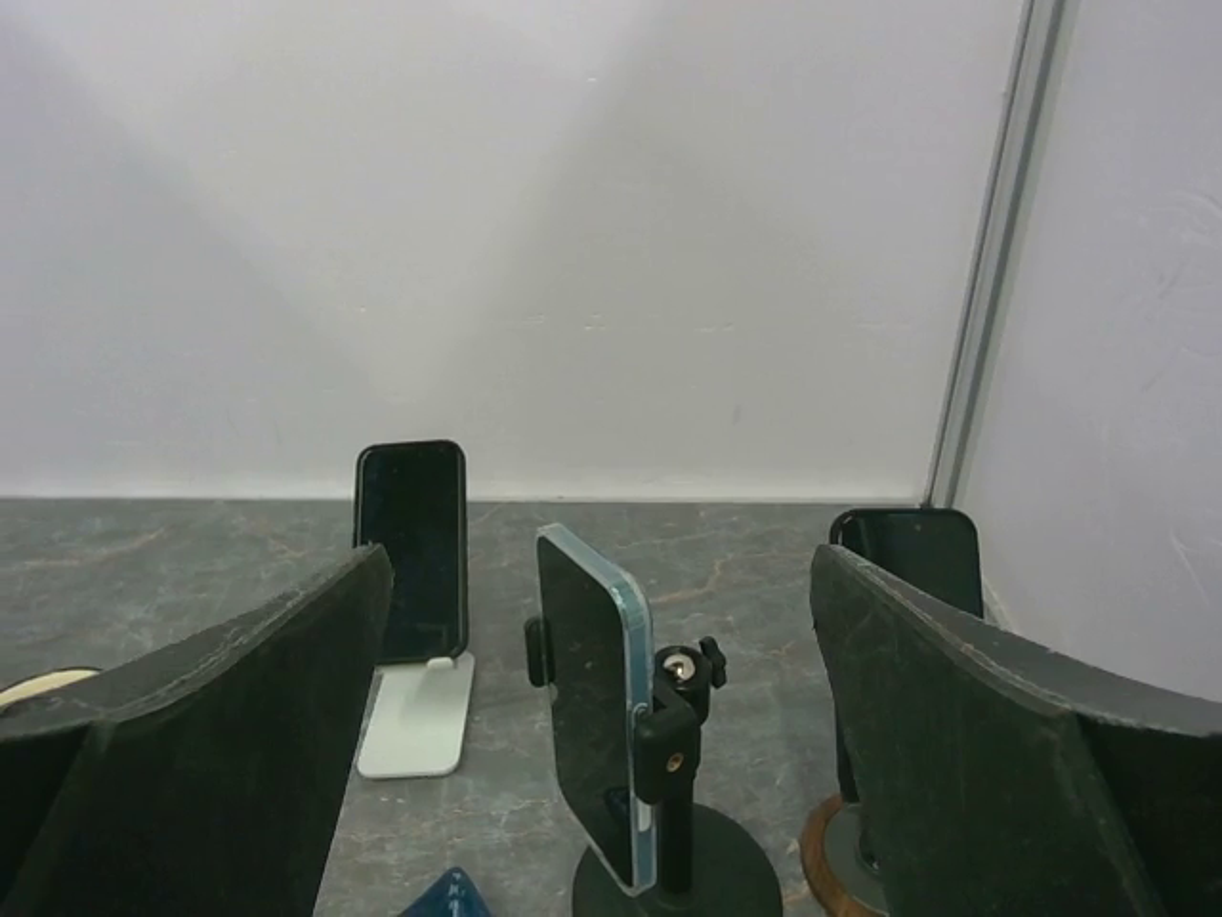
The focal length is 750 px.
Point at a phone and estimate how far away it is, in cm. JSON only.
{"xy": [409, 482], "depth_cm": 51.0}
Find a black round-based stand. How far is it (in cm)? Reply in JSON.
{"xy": [736, 883], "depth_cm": 39.6}
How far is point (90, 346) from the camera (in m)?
0.76
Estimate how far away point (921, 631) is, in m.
0.10
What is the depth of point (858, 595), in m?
0.12
